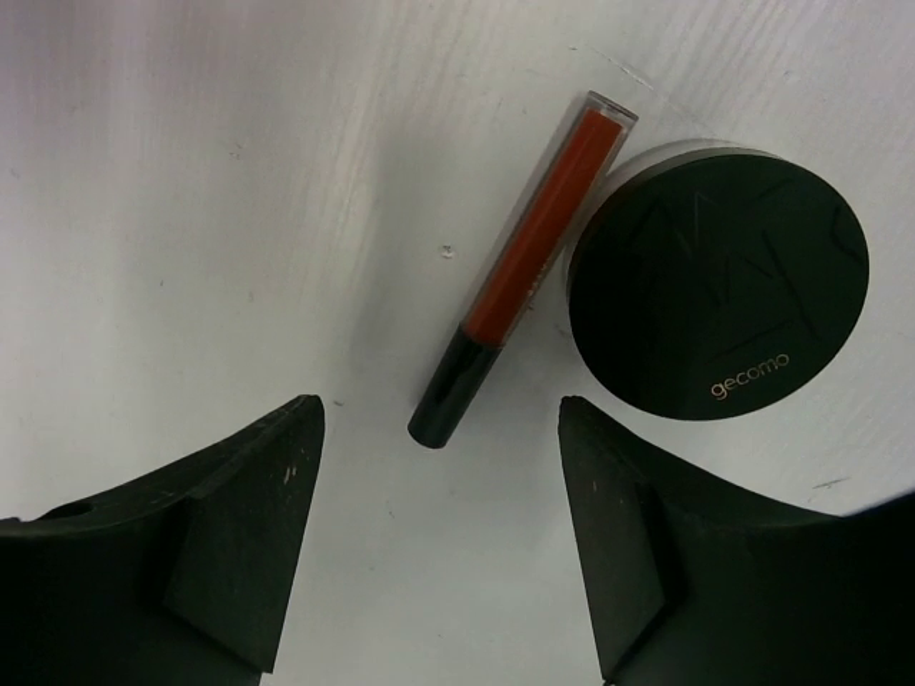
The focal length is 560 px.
- TCP advance needed to reach the thin red stick: 2.3 cm
- measured fingertip distance to the round dark compact: 7.5 cm
- the thin red stick lateral position vs fingertips: right: 2.1 cm
